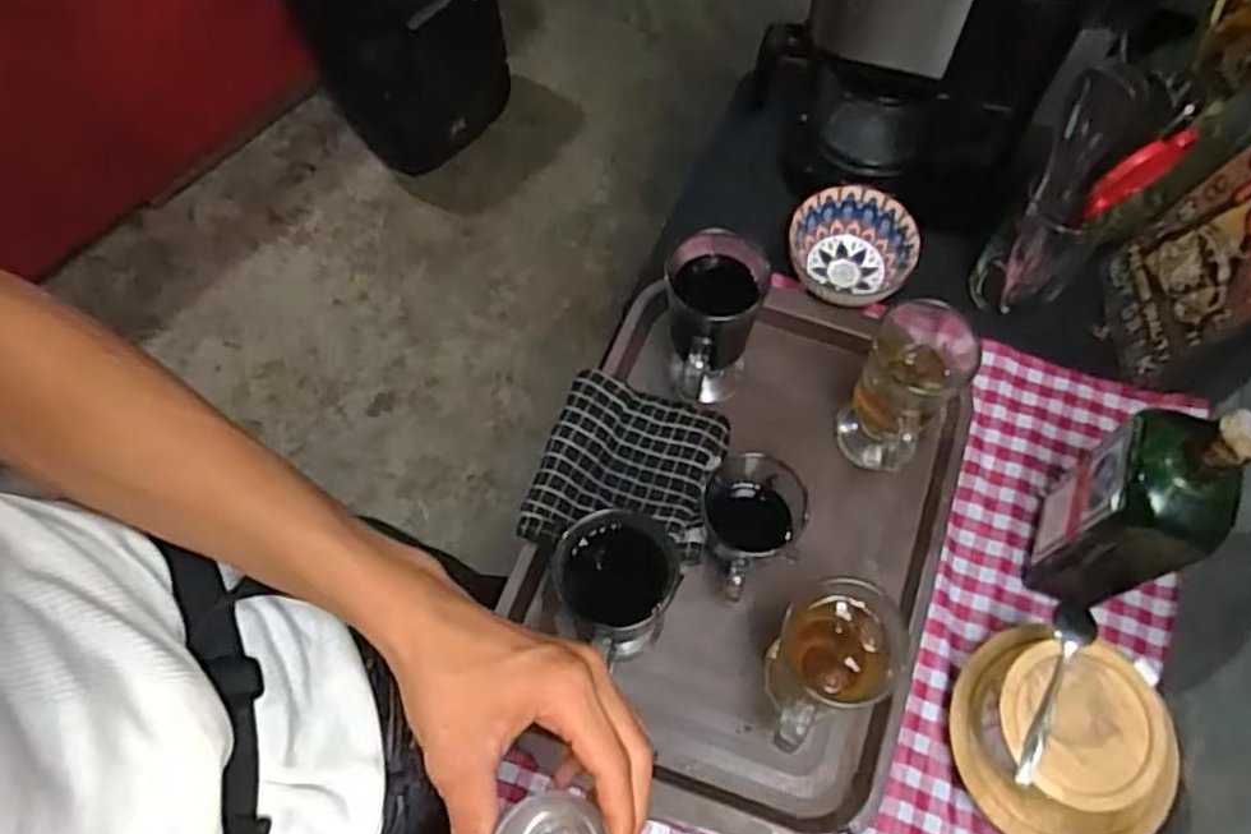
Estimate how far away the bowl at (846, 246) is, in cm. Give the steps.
Edge pixels: (787, 243), (921, 243)
Physical size across the view ≈ 11.7 cm
Size in pixels = 921 - 787 = 134 px
Focal length ≈ 800 px
Distance from the camera = focal length * physical size / size in pixels = 800 * 11.7 / 134 = 69.9 cm
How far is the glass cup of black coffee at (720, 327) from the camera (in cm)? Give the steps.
Edge pixels: (734, 232), (678, 396)
Physical size across the view ≈ 13.5 cm
Size in pixels = sqrt((734 - 678)^2 + (396 - 232)^2) = 173 px
Distance from the camera = focal length * physical size / size in pixels = 800 * 13.5 / 173 = 62.4 cm
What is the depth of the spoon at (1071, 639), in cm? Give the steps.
Edge pixels: (1074, 604), (1028, 786)
Physical size across the view ≈ 11.6 cm
Size in pixels = sqrt((1074 - 1028)^2 + (786 - 604)^2) = 188 px
Distance from the camera = focal length * physical size / size in pixels = 800 * 11.6 / 188 = 49.4 cm
